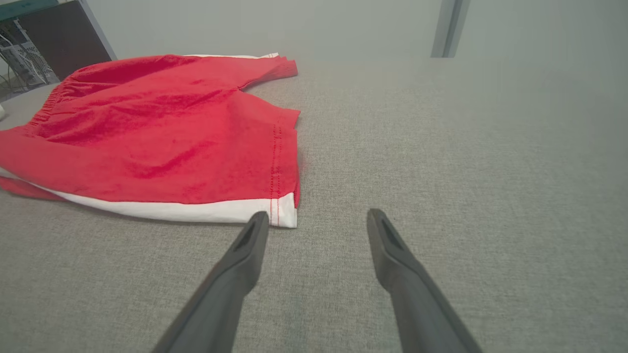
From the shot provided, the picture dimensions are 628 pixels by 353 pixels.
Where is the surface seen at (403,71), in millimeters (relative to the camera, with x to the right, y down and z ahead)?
(120, -141, 337)

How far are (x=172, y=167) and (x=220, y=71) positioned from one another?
194mm

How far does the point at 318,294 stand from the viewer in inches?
5.20

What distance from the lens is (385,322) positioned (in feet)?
0.393

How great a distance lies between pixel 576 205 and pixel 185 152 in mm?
301

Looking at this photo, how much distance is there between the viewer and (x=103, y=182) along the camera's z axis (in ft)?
0.636

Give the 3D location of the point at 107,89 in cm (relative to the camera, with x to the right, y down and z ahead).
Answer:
(-24.6, -10.4, 29.4)

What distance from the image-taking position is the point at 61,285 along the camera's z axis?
6.17 inches

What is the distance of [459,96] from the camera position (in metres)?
0.275

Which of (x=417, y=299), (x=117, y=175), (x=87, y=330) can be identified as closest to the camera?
(x=417, y=299)

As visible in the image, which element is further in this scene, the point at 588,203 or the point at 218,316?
the point at 588,203

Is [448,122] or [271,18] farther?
[271,18]

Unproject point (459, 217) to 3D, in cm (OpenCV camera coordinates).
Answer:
(9.6, 2.7, 15.9)

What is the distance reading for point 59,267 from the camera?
0.545 ft

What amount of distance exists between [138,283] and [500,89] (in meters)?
0.393

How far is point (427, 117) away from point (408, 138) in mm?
44

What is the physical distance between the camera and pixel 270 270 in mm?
144

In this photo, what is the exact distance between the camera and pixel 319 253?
0.149 metres

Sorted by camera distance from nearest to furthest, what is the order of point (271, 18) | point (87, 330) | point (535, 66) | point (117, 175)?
1. point (87, 330)
2. point (117, 175)
3. point (535, 66)
4. point (271, 18)

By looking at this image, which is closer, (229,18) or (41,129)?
(41,129)

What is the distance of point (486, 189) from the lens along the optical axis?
0.174 meters

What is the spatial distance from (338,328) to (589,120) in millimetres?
301

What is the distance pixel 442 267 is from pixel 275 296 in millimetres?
98
